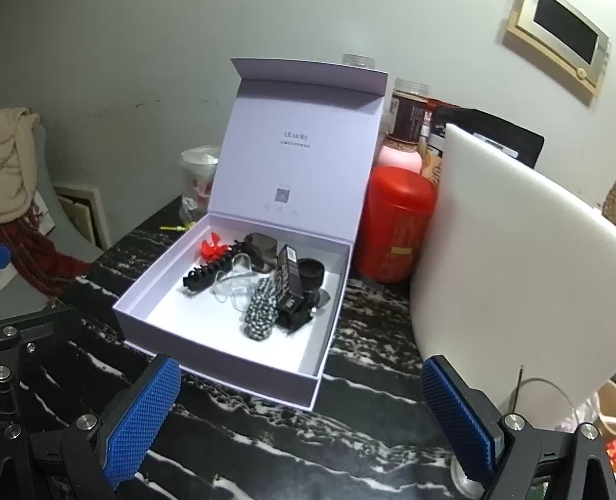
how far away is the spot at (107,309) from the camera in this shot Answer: Around 33.5 cm.
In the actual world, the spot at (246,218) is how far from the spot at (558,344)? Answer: The distance is about 41.1 cm.
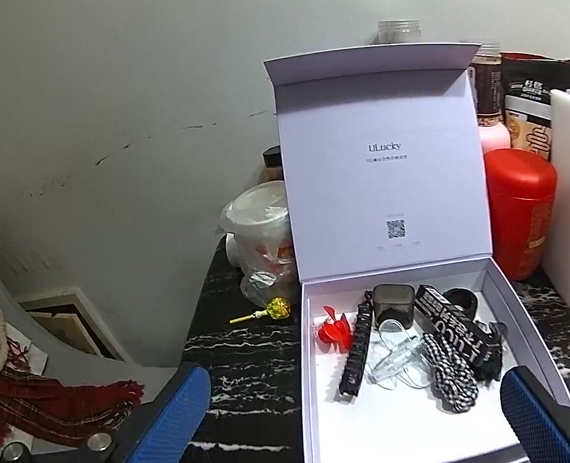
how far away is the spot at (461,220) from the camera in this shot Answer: Around 35.9 cm.
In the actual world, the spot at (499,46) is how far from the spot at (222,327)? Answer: The distance is about 51.8 cm.
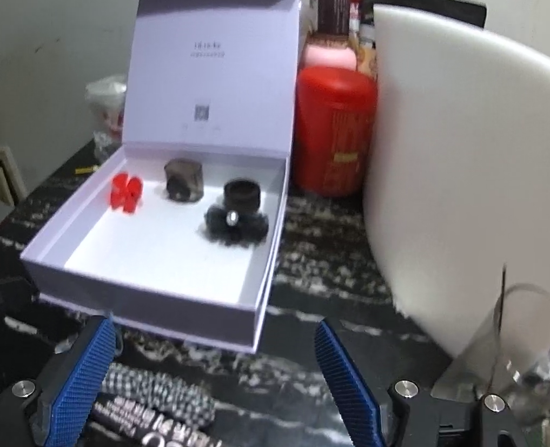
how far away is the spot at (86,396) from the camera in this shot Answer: Around 7.6 cm.
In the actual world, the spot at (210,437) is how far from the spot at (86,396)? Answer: The distance is about 16.1 cm.
